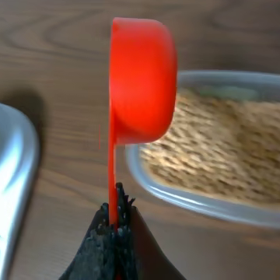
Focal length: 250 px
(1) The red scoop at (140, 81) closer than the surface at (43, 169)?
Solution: Yes
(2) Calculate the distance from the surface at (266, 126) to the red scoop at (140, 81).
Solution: 0.172 meters
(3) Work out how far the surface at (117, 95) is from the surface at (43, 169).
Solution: 0.248 meters
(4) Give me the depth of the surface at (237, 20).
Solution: 0.328 meters
